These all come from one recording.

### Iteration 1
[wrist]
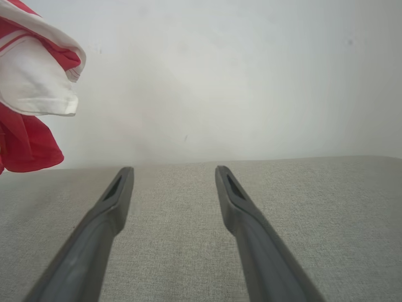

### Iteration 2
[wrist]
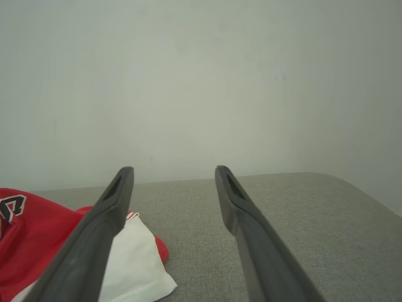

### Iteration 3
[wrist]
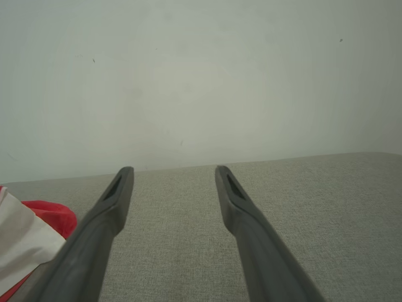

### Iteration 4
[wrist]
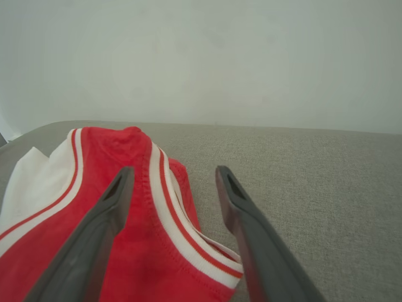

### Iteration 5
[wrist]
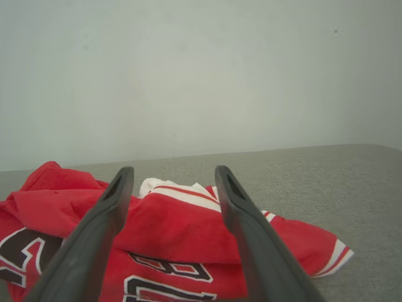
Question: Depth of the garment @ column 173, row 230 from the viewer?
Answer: approximately 14.2 centimetres

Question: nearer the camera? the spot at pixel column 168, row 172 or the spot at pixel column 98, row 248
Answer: the spot at pixel column 98, row 248

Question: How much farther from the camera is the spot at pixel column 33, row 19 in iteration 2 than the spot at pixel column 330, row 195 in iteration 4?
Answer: 22.5 centimetres

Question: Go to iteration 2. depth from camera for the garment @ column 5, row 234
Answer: approximately 17.7 centimetres

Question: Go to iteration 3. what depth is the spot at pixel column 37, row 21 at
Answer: approximately 42.7 centimetres

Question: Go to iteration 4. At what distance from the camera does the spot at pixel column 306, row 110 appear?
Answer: approximately 45.9 centimetres

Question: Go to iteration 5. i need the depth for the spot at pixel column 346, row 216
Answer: approximately 23.5 centimetres

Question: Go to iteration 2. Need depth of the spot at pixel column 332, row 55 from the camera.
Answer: approximately 50.7 centimetres

